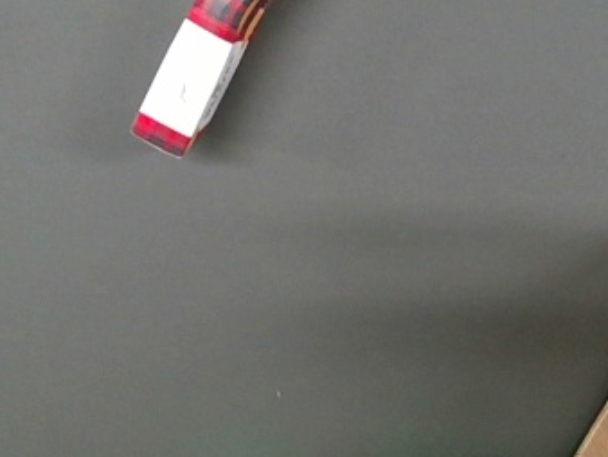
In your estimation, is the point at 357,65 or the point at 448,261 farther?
the point at 448,261

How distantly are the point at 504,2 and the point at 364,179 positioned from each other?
184 mm

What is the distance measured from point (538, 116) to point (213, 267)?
0.316 metres

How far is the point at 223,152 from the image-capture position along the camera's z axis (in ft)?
1.989

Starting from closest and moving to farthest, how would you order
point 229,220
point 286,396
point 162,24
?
point 162,24 → point 229,220 → point 286,396

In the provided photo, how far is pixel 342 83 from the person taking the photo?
58.9cm

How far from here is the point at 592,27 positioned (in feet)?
1.877

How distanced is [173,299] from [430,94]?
0.969 feet

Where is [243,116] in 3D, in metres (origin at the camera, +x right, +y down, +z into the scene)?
(-0.051, -0.095, 0.597)

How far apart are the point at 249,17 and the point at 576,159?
31.0 centimetres

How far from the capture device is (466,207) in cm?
61.9

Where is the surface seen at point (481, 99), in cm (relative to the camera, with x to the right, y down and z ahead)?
(15.0, -10.9, 59.1)

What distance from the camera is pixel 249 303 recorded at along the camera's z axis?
64.8 centimetres

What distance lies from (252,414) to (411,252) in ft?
0.735

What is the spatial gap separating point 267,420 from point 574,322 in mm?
310

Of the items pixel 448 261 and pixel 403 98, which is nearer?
pixel 403 98

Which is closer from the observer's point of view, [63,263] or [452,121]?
[452,121]

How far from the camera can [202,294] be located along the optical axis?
646 millimetres

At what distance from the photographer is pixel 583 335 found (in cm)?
65.4

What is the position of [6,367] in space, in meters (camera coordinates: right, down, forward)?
(-0.285, 0.134, 0.670)

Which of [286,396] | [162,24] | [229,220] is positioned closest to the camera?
[162,24]

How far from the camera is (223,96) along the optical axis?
592mm

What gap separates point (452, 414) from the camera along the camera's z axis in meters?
0.681
